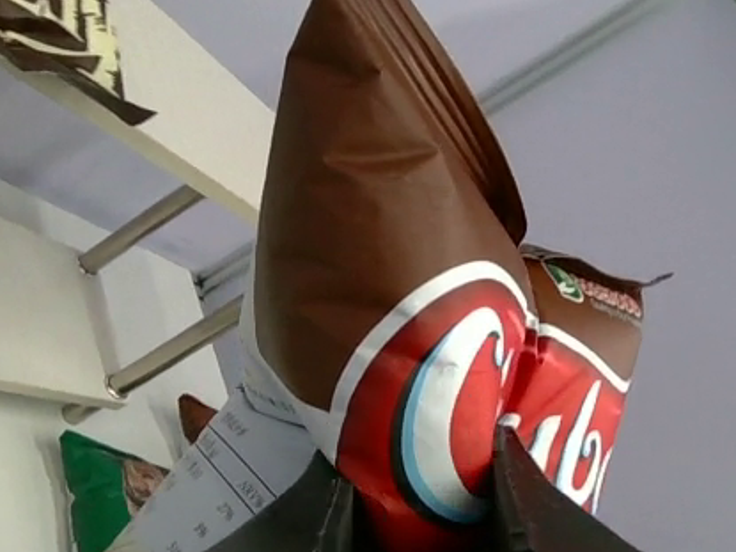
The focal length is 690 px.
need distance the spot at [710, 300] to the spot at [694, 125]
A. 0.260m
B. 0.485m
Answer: A. 0.260m
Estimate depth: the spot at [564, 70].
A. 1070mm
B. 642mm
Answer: A. 1070mm
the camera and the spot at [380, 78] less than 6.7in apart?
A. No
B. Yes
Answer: B. Yes
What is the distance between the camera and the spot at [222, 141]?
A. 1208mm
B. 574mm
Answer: B. 574mm
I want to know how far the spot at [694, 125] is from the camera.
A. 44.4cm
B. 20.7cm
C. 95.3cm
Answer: C. 95.3cm
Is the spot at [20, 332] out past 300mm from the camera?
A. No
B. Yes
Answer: B. Yes
